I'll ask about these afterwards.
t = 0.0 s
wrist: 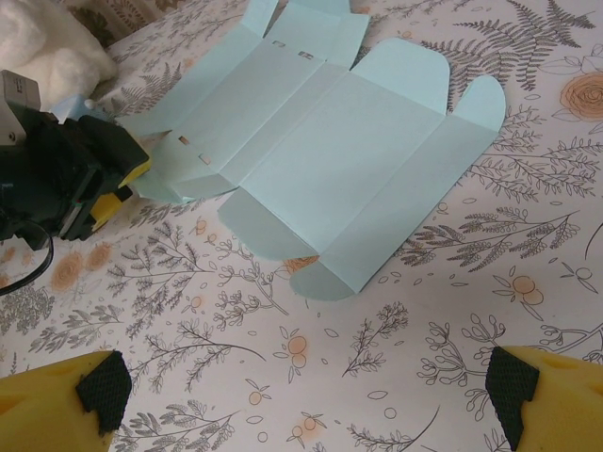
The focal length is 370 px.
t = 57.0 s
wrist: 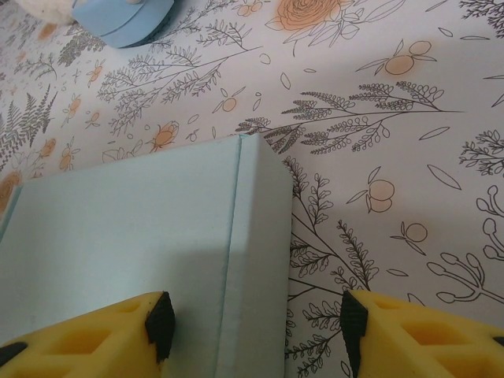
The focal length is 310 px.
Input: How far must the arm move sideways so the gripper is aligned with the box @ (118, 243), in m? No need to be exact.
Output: 0.05 metres to the left
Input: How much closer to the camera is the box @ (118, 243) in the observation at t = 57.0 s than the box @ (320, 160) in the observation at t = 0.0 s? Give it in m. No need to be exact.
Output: 0.18 metres
